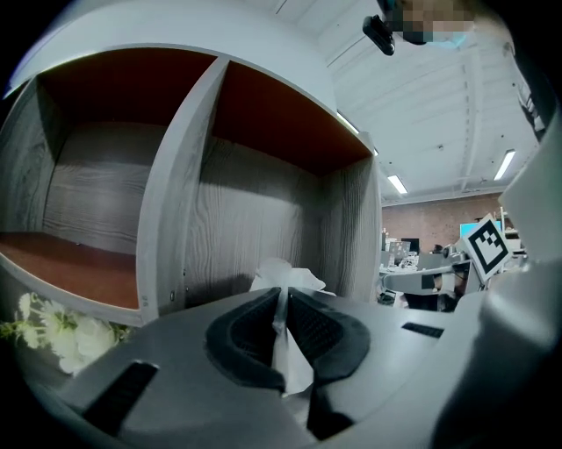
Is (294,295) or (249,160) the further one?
(249,160)

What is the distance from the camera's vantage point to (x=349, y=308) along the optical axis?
2.66 inches

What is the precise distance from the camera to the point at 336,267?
0.236 metres

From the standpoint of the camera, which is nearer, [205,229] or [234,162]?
[205,229]

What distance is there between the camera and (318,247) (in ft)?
0.913

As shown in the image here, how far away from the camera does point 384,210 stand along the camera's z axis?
376.2 centimetres

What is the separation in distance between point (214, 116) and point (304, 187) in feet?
0.658

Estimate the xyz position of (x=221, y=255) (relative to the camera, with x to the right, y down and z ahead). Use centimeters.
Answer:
(-8.7, 4.5, 18.1)

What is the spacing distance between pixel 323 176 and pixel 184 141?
27.8 centimetres

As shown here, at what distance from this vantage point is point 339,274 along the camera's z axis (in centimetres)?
22.8

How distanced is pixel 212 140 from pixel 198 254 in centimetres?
17.5

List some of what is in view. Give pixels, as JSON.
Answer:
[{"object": "tissue pack", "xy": [286, 279]}]

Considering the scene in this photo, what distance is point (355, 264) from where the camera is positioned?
203mm

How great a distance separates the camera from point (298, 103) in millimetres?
117

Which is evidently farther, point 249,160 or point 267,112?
point 249,160

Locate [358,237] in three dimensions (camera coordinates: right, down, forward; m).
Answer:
(0.130, 0.021, 0.204)

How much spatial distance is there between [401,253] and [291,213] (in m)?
2.249

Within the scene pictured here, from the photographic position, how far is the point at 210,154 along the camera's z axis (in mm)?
174
